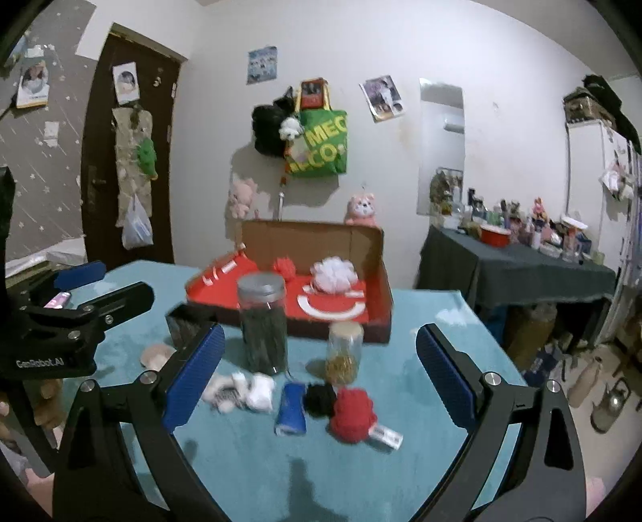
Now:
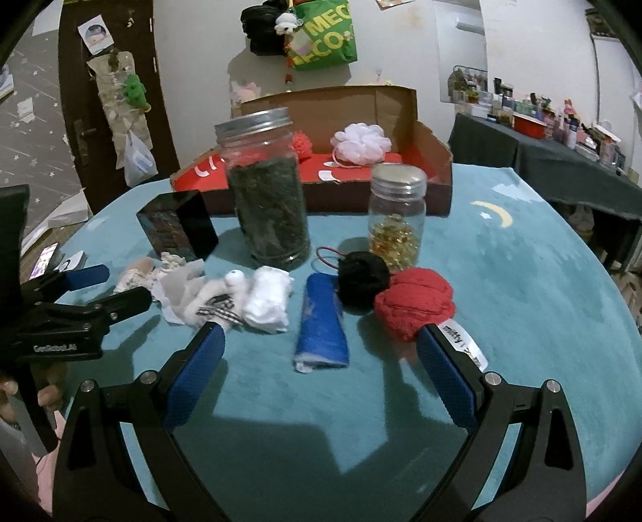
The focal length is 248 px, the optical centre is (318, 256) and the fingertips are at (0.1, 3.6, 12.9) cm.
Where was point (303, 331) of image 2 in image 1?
[281, 413]
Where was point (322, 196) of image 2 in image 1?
[298, 327]
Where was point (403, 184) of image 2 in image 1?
[345, 339]
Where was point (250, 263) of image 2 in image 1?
[247, 367]
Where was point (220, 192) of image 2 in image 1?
[226, 309]
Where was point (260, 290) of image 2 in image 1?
[256, 388]
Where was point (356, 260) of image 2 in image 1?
[314, 394]
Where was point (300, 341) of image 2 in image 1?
[279, 419]
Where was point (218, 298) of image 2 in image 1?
[228, 388]
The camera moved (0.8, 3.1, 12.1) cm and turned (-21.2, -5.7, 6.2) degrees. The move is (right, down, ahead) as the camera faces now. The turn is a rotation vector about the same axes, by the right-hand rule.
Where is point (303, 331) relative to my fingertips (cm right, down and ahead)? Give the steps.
Same point in image 1: (281, 413)
Lens distortion: too large to triangulate
Depth ≈ 13.7 cm
Right of the camera ≈ -0.9 cm
Down from the camera ≈ 4.3 cm
Offset = (right, down, depth) - fingertips = (-0.9, 4.3, 13.7) - (0.1, 3.6, 12.9) = (-1.0, 0.7, 0.8) cm
If I closed now, would that point be between the fingertips? maybe
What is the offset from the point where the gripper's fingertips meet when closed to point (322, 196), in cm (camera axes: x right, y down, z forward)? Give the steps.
Same point in image 1: (298, 327)
Lens distortion: too large to triangulate
Depth ≈ 25.6 cm
Right of the camera = (x - centre x) × depth / focal length = (322 - 318) × 25.6 / 248 = 0.4 cm
Down from the camera = (y - centre y) × depth / focal length = (196 - 256) × 25.6 / 248 = -6.2 cm
Offset = (right, down, depth) - fingertips = (0.4, -6.2, 25.6) - (0.1, 3.6, 12.9) = (0.3, -9.8, 12.7) cm
If I closed now, would that point be between the fingertips? no
